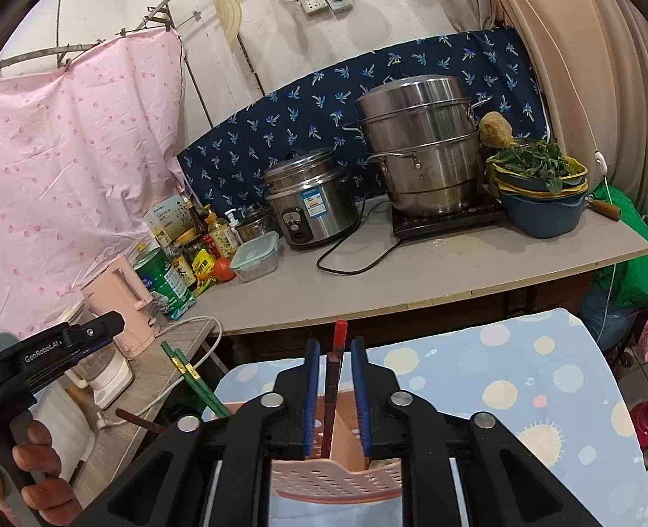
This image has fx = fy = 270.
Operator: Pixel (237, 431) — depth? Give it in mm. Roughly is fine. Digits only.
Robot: 61
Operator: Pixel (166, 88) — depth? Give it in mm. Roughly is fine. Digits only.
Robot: 856
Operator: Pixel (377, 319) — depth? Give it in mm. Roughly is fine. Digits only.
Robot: 529
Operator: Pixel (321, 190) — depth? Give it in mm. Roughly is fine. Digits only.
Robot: 717
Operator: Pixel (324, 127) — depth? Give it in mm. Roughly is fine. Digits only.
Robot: 869
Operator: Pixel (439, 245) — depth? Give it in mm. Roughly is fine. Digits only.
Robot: 571
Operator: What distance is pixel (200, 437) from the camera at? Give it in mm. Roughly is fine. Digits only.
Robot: 59
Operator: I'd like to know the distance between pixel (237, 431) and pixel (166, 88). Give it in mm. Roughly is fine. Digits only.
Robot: 1320
